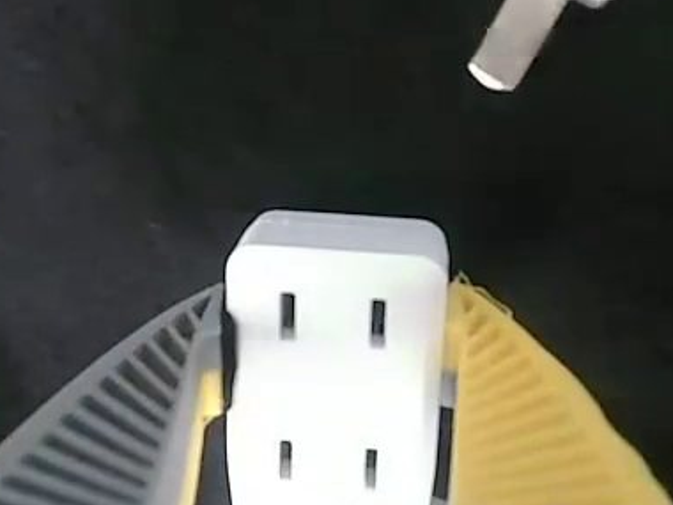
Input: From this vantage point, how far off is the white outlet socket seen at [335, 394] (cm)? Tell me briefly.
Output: Its depth is about 11.6 cm.
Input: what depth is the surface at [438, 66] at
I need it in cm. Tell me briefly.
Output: It's 12.2 cm away.
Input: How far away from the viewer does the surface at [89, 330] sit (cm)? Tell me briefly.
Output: About 14.4 cm.
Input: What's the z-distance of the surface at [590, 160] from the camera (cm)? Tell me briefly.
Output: Roughly 12.5 cm.
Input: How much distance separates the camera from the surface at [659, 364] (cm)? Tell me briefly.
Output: I'd estimate 13.6 cm.
